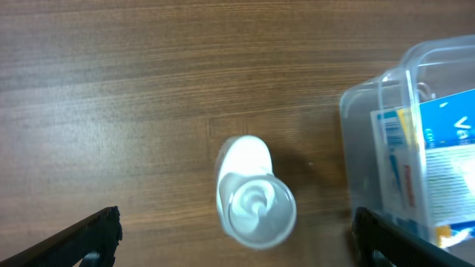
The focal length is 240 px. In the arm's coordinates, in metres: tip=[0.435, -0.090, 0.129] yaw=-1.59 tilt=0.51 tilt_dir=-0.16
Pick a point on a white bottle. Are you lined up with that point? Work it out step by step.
White bottle: at (254, 197)
Where the gripper would land: (235, 216)
Gap right in the image: about 0.009 m
Gap up in the image: about 0.007 m
Image right, in the arm's axes = (cos(yaw), sin(yaw)) = (cos(-1.59), sin(-1.59)) = (-0.019, -1.000)
Image up, in the arm's axes = (-sin(yaw), cos(yaw)) = (1.000, -0.019)
Move = gap right * image right + gap up * image up = 0.009 * (-0.019, -1.000) + 0.007 * (1.000, -0.019) = (0.007, -0.009) m
Target = tip + move = (0.435, -0.090) + (0.007, -0.009) = (0.442, -0.099) m
Distance to move = sqrt(0.007^2 + (-0.009)^2) = 0.011 m
Lined up (within 0.02 m)? 0.011 < 0.02, so yes
